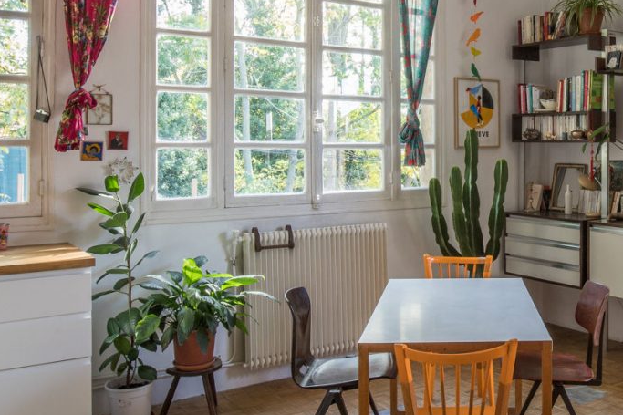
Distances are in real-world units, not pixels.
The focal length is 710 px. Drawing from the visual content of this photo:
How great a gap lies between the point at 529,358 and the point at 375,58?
2656 millimetres

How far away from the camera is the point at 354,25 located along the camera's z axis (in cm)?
506

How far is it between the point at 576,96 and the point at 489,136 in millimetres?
830

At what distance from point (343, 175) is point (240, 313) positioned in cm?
121

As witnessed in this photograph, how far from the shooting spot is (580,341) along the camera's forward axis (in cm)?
533

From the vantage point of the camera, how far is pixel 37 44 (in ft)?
14.0

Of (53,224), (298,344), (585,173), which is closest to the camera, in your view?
(298,344)

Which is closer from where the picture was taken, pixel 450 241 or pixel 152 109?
pixel 152 109

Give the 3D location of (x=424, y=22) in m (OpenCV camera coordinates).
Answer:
(0.86, -1.40, 5.19)

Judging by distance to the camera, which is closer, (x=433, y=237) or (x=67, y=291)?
(x=67, y=291)

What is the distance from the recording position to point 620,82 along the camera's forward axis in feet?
16.8

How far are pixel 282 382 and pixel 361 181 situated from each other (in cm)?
146

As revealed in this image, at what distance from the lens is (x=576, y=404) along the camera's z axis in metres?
4.07

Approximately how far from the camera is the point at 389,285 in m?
3.74

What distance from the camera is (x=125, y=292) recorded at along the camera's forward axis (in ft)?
14.7

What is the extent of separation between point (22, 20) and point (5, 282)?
1.49m

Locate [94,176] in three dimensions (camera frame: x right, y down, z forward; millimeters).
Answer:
(-1182, -194, 4419)

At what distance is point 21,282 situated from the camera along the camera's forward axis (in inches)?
146

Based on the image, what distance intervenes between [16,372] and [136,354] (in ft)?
2.07

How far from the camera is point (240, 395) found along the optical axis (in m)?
4.73

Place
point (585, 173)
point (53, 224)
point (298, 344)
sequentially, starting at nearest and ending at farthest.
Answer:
point (298, 344) → point (53, 224) → point (585, 173)

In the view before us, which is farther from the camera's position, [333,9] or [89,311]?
[333,9]

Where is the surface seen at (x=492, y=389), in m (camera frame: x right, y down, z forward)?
(0.64, 0.64, 2.45)
